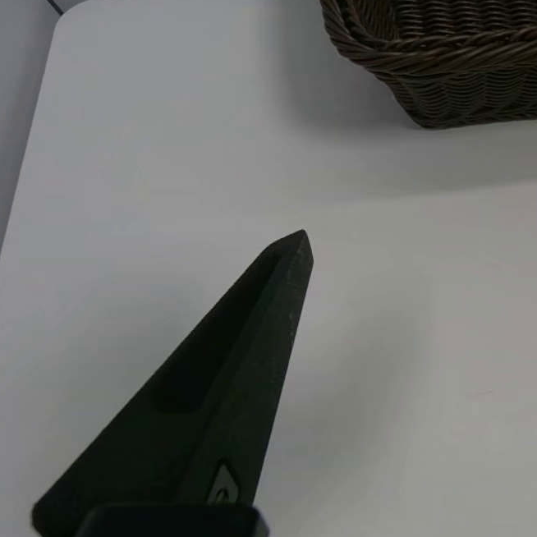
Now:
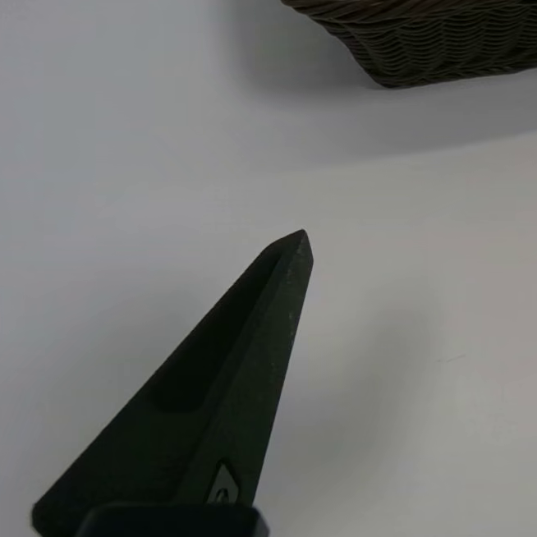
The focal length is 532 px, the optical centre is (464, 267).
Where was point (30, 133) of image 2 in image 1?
[89, 157]
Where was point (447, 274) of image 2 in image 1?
[478, 311]
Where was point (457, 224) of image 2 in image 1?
[489, 263]
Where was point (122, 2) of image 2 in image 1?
[179, 36]
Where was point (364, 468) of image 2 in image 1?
[393, 496]
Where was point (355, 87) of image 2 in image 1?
[395, 126]
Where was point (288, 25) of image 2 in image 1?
[334, 64]
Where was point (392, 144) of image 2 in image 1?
[428, 183]
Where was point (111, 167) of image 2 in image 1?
[162, 193]
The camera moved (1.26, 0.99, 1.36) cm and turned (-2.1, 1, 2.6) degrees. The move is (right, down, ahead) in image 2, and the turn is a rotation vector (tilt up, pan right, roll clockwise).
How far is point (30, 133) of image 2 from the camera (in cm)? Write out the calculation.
Same point in image 1: (89, 157)
Lens distortion: too large to triangulate
Estimated depth ≈ 33.0 cm
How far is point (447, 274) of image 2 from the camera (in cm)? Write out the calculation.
Same point in image 1: (478, 311)
Lens distortion: small
With the camera's turn undone = (478, 311) rotated by (2.1, -1, -2.6) degrees = (470, 291)
Shift in x = 470 − 447 = 23 px
Pixels from centre = 470 − 464 = 6 px
Depth = (focal length × move right − pixels from centre × move ahead) / shift = (532 × 1.26 − 6 × 1.36) / 23 = (670.32 − 8.16) / 23 = 662.16 / 23 = 28.8 cm
